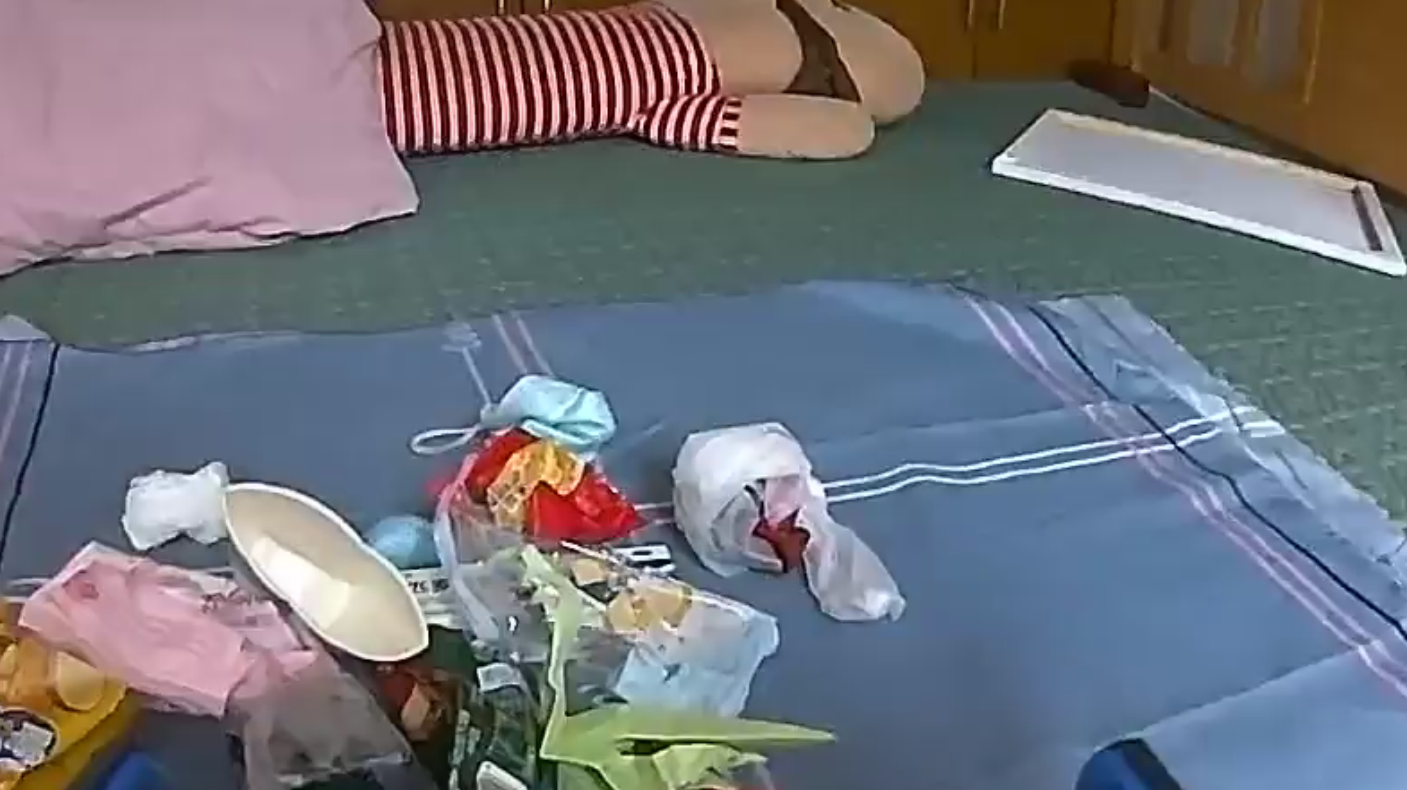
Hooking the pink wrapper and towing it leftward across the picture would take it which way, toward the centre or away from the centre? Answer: away from the centre
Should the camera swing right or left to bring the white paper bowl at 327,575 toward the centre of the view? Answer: left
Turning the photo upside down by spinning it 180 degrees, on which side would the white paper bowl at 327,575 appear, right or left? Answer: right
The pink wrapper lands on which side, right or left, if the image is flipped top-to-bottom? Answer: left
